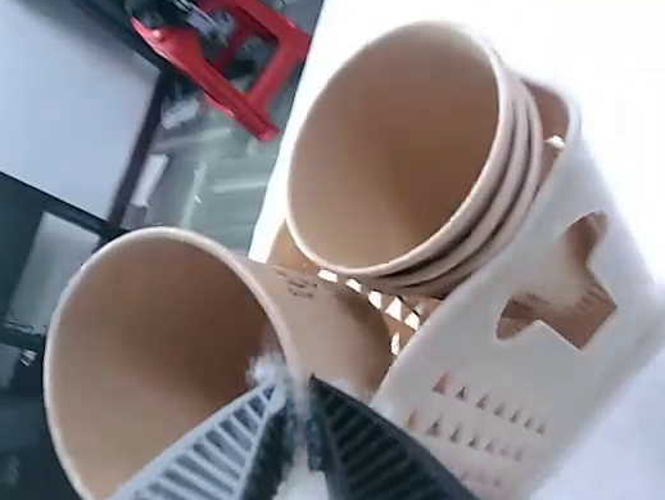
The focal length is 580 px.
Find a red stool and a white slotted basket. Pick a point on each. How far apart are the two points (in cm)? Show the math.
Red stool: pixel (177, 45), depth ≈ 158.0 cm
White slotted basket: pixel (505, 370), depth ≈ 20.6 cm
Offset across the image ≈ 82.8 cm
Depth offset = 158.0 − 20.6 = 137.4 cm
Distance = √(offset across the image² + depth offset²) = √(82.8² + 137.4²) = 160.4 cm
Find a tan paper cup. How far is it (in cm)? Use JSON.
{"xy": [406, 136], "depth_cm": 19.8}
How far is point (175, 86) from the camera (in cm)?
231.7
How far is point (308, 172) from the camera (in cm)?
19.4
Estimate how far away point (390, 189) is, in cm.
21.1
